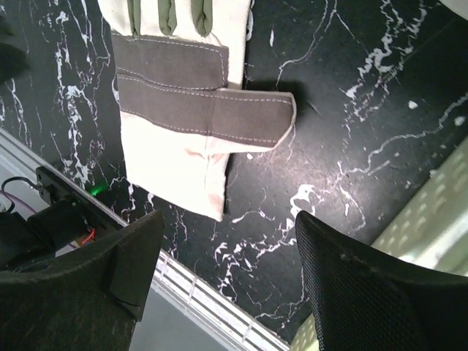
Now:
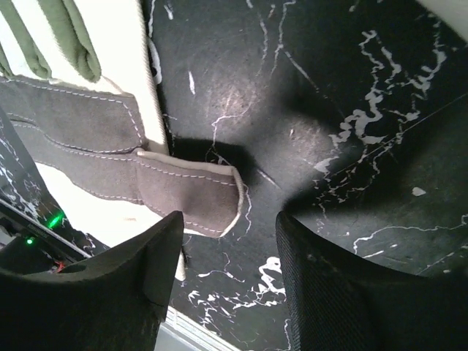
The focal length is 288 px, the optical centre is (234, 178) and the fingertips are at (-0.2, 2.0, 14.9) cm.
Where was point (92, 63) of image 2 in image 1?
[207, 24]
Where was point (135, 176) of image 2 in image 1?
[212, 110]
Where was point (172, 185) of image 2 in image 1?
[244, 108]
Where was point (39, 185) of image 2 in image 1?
[105, 144]
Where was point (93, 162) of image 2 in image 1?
[182, 98]
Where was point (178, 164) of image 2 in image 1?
[251, 93]
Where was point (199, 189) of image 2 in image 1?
[264, 109]
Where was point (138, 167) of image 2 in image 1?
[217, 101]
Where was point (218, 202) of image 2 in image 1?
[278, 115]
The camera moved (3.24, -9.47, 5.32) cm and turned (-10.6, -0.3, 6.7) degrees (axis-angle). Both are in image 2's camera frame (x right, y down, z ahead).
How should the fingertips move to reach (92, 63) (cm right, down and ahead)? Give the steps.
Match in image 1: (207, 24)
Lens distortion: small
With the camera's turn undone = (207, 24) rotated by (10.6, 0.3, -6.7) degrees = (182, -48)
Shift in y = -48 − 63 = -111 px
Pixels from centre = -48 − 178 = -226 px
Depth = (focal length × move down − pixels from centre × move ahead) ÷ shift = (288 × (-9.47) − (-226) × 5.32) ÷ (-111) = (-2727.36 − (-1202.32)) ÷ (-111) = -1525.04 ÷ (-111) = 13.7 cm
Right of the camera = (x − centre x) × depth ÷ focal length = (92 − 234) × 13.7 ÷ 288 = -6.8 cm
Down from the camera = (y − centre y) × depth ÷ focal length = (63 − 178) × 13.7 ÷ 288 = -5.5 cm
From the fingertips = (right, down, depth) − fingertips = (-6.8, -5.5, 13.7) − (-0.2, 2.0, 14.9) = (-6.6, -7.5, -1.2) cm
Between the fingers? no
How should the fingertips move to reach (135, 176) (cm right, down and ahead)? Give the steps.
Match in image 1: (212, 110)
Lens distortion: small
With the camera's turn undone = (212, 110) rotated by (10.6, 0.3, -6.7) degrees = (201, 54)
Shift in y = 54 − 176 = -122 px
Pixels from centre = 54 − 178 = -124 px
Depth = (focal length × move down − pixels from centre × move ahead) ÷ shift = (288 × (-9.47) − (-124) × 5.32) ÷ (-122) = (-2727.36 − (-659.68)) ÷ (-122) = -2067.68 ÷ (-122) = 16.9 cm
Right of the camera = (x − centre x) × depth ÷ focal length = (135 − 234) × 16.9 ÷ 288 = -5.8 cm
Down from the camera = (y − centre y) × depth ÷ focal length = (176 − 178) × 16.9 ÷ 288 = -0.1 cm
From the fingertips = (right, down, depth) − fingertips = (-5.8, -0.1, 16.9) − (-0.2, 2.0, 14.9) = (-5.6, -2.1, 2.0) cm
Between the fingers? no
